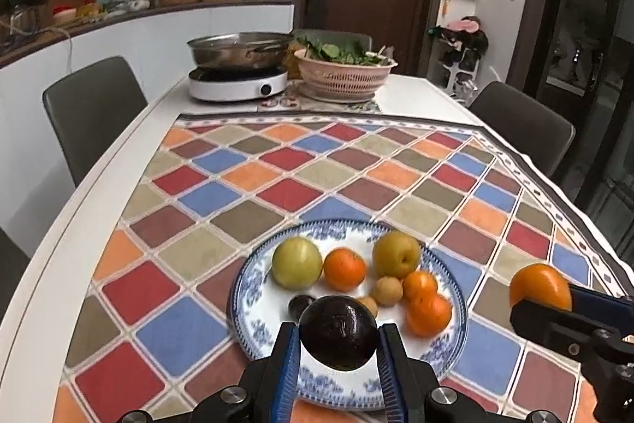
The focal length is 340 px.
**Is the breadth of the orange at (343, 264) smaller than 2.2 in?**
yep

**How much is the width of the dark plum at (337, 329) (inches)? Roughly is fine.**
Around 1 in across.

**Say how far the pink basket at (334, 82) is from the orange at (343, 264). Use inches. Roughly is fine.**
Somewhere around 22 in.

